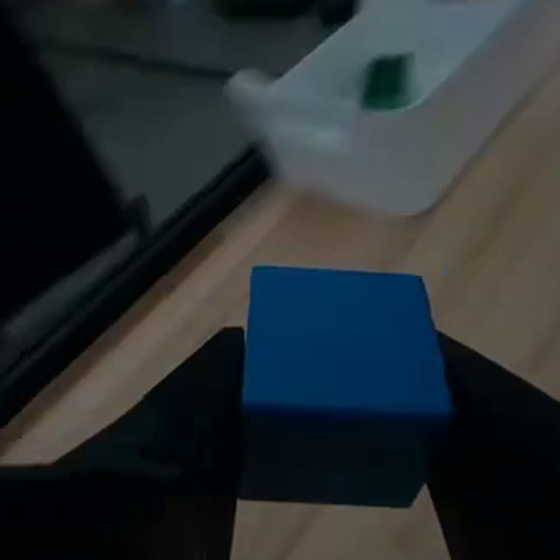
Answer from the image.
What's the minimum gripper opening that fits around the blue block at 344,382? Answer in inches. The blue block at 344,382: about 1.2 in.
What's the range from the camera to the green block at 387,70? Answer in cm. Roughly 42.5 cm.
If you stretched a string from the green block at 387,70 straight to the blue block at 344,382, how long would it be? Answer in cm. About 38.7 cm, straight-line.
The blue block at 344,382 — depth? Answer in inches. Its depth is about 3.2 in.
